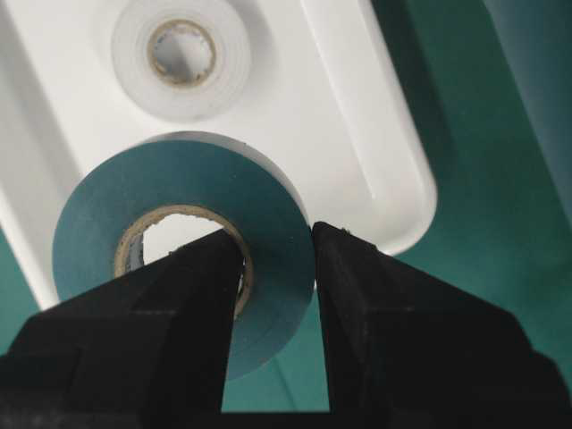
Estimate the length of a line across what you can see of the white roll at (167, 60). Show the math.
Physical span ≈ 7.5 cm
Edge pixels: (113, 60), (250, 60)
Apparent span = 250 − 113 = 137 px
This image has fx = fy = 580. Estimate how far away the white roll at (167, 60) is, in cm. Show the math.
Depth = focal length × physical span ÷ apparent span = 580 × 7.5 ÷ 137 = 31.8 cm
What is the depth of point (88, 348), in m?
0.080
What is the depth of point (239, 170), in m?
0.138
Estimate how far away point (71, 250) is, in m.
0.145
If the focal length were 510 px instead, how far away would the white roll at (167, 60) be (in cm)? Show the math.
Depth = focal length × physical span ÷ apparent span = 510 × 7.5 ÷ 137 = 27.9 cm
